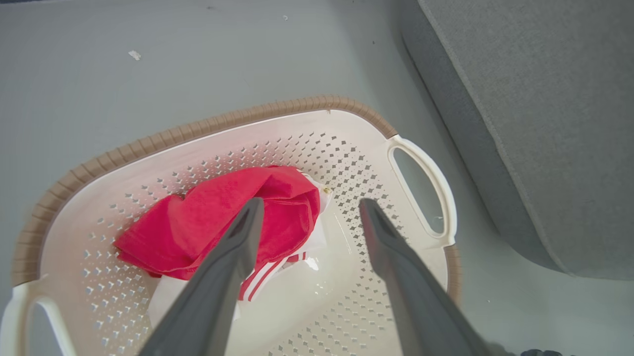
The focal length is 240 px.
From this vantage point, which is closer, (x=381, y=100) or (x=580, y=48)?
(x=580, y=48)

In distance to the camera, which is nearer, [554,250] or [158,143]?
[158,143]

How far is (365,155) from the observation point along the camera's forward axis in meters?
0.260

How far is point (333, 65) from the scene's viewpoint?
0.430 meters

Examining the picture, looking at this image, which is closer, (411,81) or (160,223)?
(160,223)

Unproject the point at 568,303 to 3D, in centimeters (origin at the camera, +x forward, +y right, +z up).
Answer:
(50.1, 56.4, -29.7)

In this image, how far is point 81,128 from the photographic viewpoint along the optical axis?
25.8cm

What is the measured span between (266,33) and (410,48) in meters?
0.266

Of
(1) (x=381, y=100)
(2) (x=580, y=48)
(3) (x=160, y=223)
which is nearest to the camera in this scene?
(3) (x=160, y=223)

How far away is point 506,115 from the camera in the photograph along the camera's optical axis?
32.3cm

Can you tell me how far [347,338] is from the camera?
0.228m

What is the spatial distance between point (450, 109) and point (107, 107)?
502 mm

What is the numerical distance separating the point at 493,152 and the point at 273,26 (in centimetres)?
40.7

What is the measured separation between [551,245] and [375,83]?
373 mm

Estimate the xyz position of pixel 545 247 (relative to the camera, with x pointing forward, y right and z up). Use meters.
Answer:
(0.328, 0.325, -0.110)

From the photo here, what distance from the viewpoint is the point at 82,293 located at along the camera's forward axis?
0.146 metres

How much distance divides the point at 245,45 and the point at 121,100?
7.50 inches

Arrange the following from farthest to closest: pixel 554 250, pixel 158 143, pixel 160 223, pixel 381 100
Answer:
pixel 381 100, pixel 554 250, pixel 160 223, pixel 158 143

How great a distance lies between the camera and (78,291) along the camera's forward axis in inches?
5.58

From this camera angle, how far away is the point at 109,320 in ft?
0.536

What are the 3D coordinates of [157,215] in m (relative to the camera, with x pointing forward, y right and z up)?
(0.193, -0.131, -0.036)

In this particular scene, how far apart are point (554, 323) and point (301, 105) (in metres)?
0.686

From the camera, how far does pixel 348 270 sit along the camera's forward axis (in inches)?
12.49
